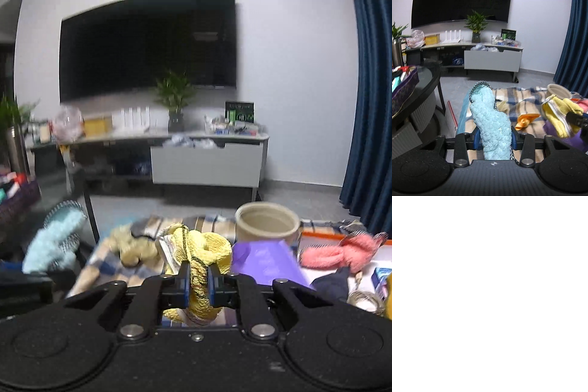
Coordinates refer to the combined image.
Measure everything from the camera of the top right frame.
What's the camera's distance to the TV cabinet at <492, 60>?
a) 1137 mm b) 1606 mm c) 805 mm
a)

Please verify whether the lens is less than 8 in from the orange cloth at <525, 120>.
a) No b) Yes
a)

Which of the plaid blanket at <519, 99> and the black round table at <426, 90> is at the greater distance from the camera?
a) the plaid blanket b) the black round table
a)

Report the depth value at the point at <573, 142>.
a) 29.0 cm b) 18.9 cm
b)

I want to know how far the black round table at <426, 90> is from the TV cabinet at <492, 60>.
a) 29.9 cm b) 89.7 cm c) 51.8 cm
b)

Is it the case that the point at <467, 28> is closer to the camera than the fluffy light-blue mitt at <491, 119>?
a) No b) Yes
a)

